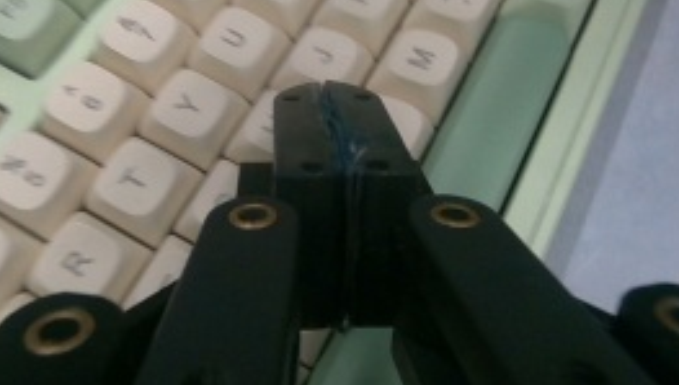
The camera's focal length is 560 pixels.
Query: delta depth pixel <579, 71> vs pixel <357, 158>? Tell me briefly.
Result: Pixel <579, 71> is farther from the camera than pixel <357, 158> by 44 millimetres.
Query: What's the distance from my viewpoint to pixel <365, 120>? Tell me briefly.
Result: Pixel <365, 120> has a depth from the camera of 95 millimetres.
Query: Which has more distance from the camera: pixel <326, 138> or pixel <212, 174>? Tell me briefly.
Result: Measured from the camera, the farther of pixel <212, 174> and pixel <326, 138> is pixel <212, 174>.
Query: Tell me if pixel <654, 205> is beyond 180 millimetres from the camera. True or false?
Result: False
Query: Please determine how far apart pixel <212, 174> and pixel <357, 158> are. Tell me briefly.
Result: distance from pixel <212, 174> to pixel <357, 158> is roughly 38 millimetres
